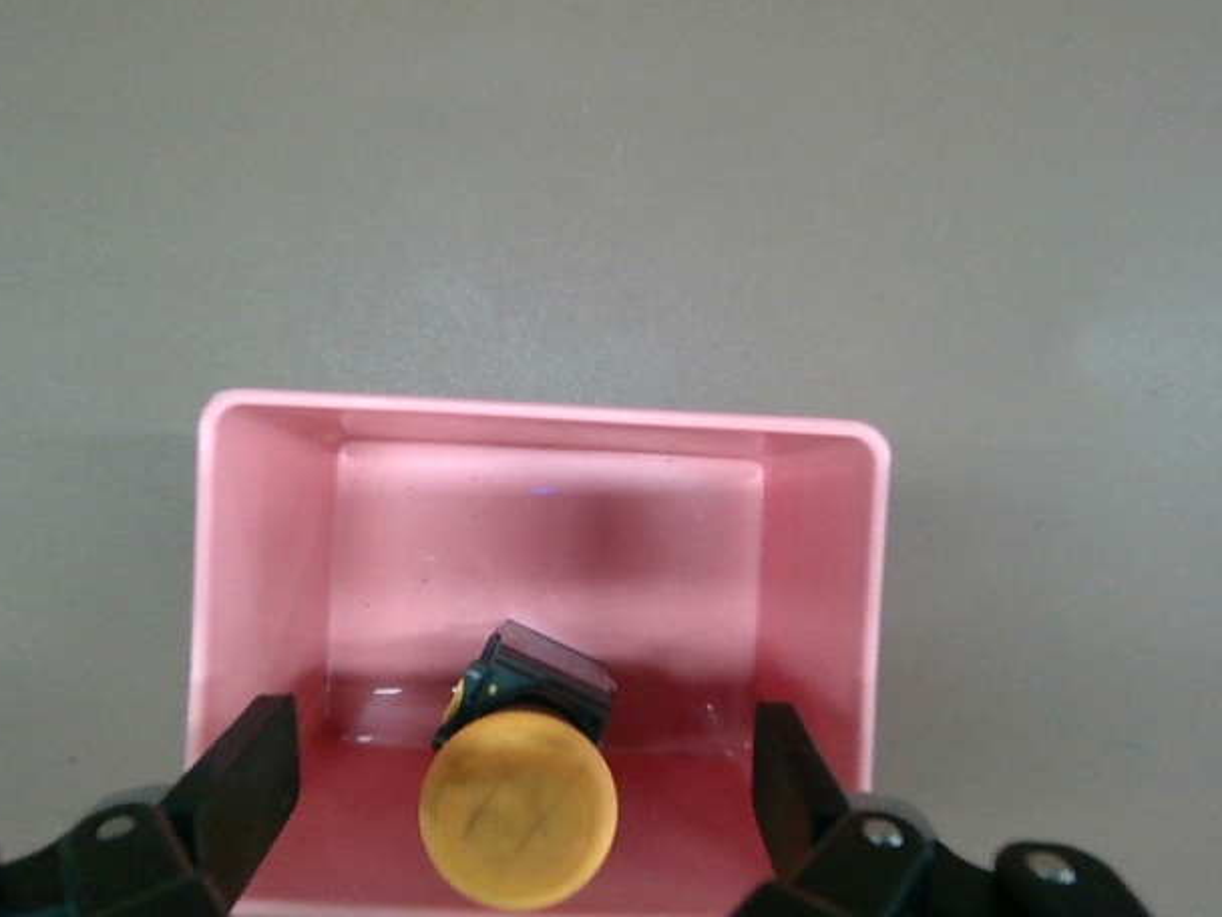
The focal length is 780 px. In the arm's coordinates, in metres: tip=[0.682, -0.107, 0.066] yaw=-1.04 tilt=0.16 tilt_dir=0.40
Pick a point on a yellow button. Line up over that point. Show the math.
Yellow button: pixel (519, 807)
Spot straight below the gripper: (532, 720)
Error right in the image ≈ -0.002 m
Error up in the image ≈ -0.012 m
Image right, in the arm's axes = (cos(yaw), sin(yaw)) = (cos(-1.04), sin(-1.04)) = (0.506, -0.862)
Image up, in the arm's axes = (-sin(yaw), cos(yaw)) = (0.862, 0.506)
Move = error right * image right + error up * image up = -0.002 * (0.506, -0.862) + (-0.012) * (0.862, 0.506) = (-0.011, -0.004) m
Goal = tip + move = (0.682, -0.107) + (-0.011, -0.004) = (0.671, -0.111) m
Distance to move = sqrt((-0.011)^2 + (-0.004)^2) = 0.012 m
Lined up before moving (within 0.02 m)? 0.012 < 0.02, so yes
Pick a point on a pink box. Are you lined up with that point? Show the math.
Pink box: pixel (696, 549)
Spot straight below the gripper: (532, 720)
Error right in the image ≈ 0.046 m
Error up in the image ≈ 0.030 m
Image right, in the arm's axes = (cos(yaw), sin(yaw)) = (cos(-1.04), sin(-1.04)) = (0.506, -0.862)
Image up, in the arm's axes = (-sin(yaw), cos(yaw)) = (0.862, 0.506)
Move = error right * image right + error up * image up = 0.046 * (0.506, -0.862) + 0.030 * (0.862, 0.506) = (0.049, -0.024) m
Goal = tip + move = (0.682, -0.107) + (0.049, -0.024) = (0.731, -0.131) m
Distance to move = sqrt(0.049^2 + (-0.024)^2) = 0.055 m
Lined up (within 0.02 m)? 0.055 >= 0.02, so no
